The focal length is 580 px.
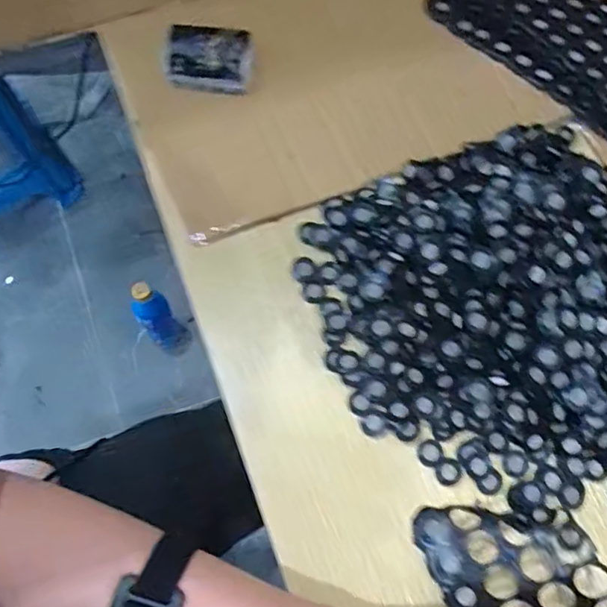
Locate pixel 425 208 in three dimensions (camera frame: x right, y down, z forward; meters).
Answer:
(0.091, -0.070, 0.431)

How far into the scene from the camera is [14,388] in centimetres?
117.5

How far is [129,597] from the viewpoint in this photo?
0.992 feet

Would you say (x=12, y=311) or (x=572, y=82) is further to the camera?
(x=12, y=311)

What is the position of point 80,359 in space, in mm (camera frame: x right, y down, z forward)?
(-442, 112, 1193)

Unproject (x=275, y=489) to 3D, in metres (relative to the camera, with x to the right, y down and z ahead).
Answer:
(-0.019, 0.125, 0.389)

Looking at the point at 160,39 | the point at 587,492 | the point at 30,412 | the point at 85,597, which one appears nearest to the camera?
the point at 85,597

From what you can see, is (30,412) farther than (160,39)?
Yes

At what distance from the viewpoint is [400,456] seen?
0.389m

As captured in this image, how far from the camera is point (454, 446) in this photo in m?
0.389

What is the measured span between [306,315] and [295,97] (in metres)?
0.210

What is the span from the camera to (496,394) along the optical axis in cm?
39.3

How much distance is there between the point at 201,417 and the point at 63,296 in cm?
91.8

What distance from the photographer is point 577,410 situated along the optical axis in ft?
1.250

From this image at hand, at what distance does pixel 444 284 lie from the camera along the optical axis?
1.338 ft

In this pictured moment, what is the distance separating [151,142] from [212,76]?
7.3cm

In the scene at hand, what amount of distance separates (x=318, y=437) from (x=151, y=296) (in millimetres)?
694

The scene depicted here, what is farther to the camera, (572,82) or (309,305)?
(572,82)

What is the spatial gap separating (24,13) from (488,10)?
436mm

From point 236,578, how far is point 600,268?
324 millimetres

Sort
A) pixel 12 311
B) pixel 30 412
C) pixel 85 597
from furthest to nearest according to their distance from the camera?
pixel 12 311
pixel 30 412
pixel 85 597

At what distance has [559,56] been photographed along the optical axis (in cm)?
51.6

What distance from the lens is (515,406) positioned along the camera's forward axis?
0.390m
